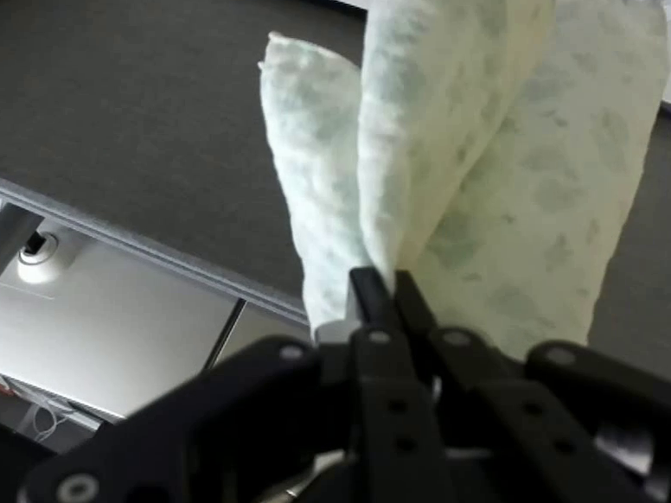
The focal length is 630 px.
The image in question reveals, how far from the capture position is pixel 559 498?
82mm

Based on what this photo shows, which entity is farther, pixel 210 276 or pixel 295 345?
pixel 210 276

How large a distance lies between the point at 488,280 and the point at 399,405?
0.292 feet

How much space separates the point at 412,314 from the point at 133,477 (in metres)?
0.075

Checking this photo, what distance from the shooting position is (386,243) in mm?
164

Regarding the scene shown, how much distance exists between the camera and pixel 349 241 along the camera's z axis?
0.171m

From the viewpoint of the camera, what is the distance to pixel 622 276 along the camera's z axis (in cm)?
69.9

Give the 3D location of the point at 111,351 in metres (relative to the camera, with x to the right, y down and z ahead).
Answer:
(-0.396, 0.177, 1.092)

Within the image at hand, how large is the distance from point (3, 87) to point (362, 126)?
66.4cm

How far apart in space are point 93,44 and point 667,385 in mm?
762

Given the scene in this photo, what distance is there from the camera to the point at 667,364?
65.5cm

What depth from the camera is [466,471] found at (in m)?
0.096

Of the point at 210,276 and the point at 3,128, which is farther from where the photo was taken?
the point at 3,128

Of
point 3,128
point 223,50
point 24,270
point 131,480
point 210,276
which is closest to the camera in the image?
point 131,480

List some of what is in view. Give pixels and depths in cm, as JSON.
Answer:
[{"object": "cloth", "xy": [455, 107], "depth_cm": 17.4}]

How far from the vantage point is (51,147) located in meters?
0.656

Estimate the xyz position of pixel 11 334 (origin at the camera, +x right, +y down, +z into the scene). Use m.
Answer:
(-0.569, 0.146, 1.065)

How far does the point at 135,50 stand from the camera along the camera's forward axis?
742mm
